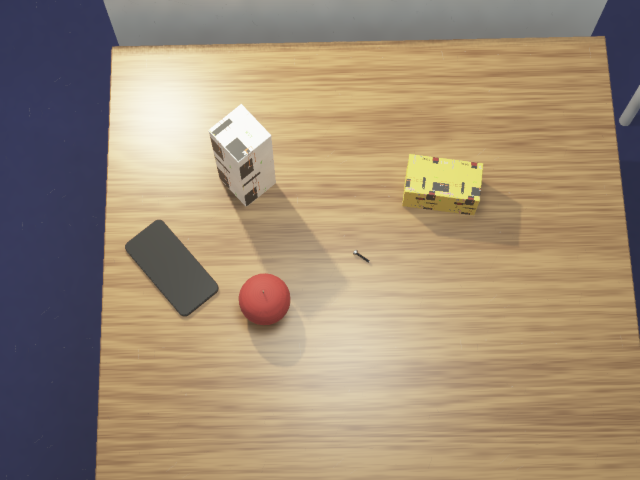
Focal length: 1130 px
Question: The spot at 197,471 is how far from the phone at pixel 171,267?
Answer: About 1.1ft apart.

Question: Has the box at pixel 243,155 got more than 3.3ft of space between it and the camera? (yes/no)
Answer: Yes.

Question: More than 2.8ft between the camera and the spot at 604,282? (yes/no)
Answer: Yes.

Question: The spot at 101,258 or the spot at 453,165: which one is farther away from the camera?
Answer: The more distant is the spot at 101,258.

